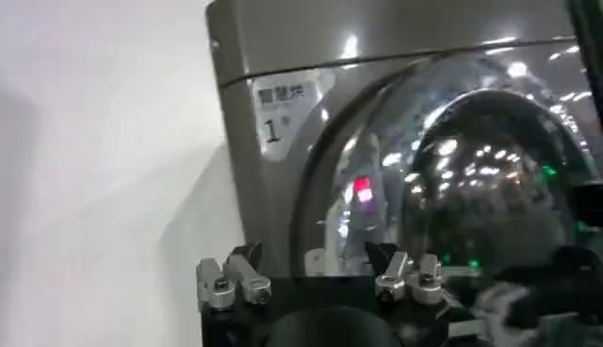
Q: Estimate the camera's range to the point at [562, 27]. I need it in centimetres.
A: 56 centimetres
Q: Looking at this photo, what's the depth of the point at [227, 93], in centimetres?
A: 46 centimetres
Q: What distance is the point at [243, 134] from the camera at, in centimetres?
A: 45 centimetres
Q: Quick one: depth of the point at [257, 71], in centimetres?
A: 45 centimetres
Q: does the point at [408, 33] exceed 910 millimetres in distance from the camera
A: no
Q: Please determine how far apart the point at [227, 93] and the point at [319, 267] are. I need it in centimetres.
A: 29 centimetres
